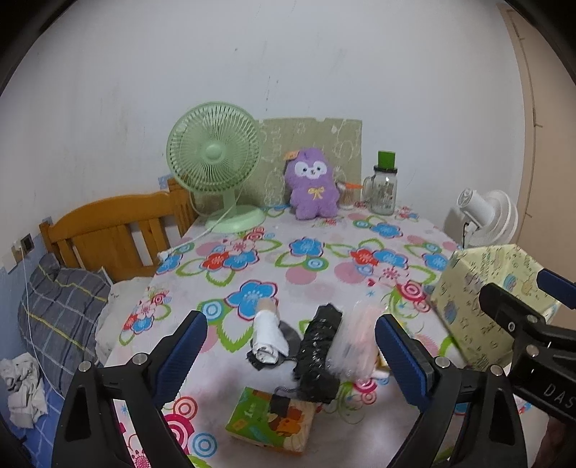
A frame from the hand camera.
Please identify which of the spot at pixel (113, 286) and the spot at pixel (322, 381) is nearest the camera.
a. the spot at pixel (113, 286)
b. the spot at pixel (322, 381)
-> b
How much farther from the camera is the spot at pixel (155, 166) than the spot at pixel (348, 313)?
a. 14 in
b. 25 in
-> a
Between the spot at pixel (176, 79) and the spot at pixel (364, 314), which is nearer the lens?
a. the spot at pixel (364, 314)
b. the spot at pixel (176, 79)
-> a
What's the range from the camera to the spot at pixel (196, 363)?
a. 3 in
b. 4 in
c. 9 in
d. 6 in
-> c
What is the distance between the spot at pixel (196, 363) and the spot at pixel (176, 79), measured point to point?
a. 71 in
b. 46 in
c. 30 in
d. 111 in
-> c
I need the actual distance from the spot at pixel (364, 314) to the spot at pixel (113, 286), not the on-screen one.
a. 28 in
b. 43 in
c. 67 in
d. 18 in
-> a
